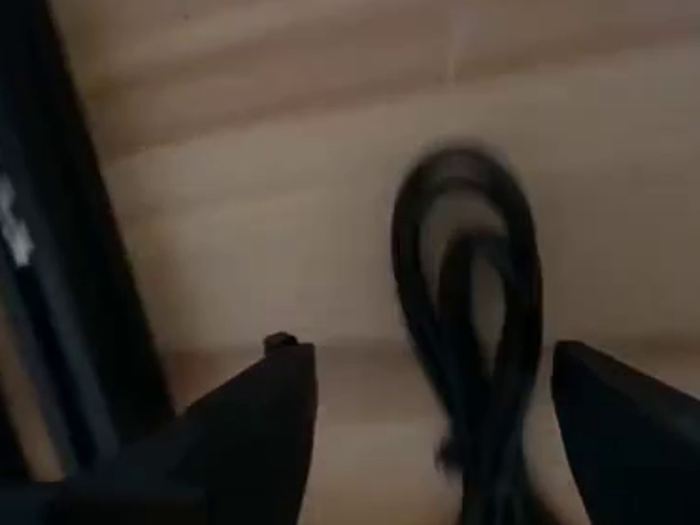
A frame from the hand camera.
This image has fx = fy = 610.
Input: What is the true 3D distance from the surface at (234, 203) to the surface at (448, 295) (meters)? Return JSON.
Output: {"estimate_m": 0.044}
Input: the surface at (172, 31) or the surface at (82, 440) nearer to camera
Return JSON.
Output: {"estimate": "surface at (172, 31)"}
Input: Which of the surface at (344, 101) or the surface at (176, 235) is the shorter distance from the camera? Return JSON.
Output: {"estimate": "surface at (344, 101)"}
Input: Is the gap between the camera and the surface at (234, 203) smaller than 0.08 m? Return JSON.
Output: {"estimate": false}
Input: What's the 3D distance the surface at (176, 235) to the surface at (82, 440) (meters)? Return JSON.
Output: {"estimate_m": 0.049}
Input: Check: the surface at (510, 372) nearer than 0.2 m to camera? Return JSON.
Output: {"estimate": true}
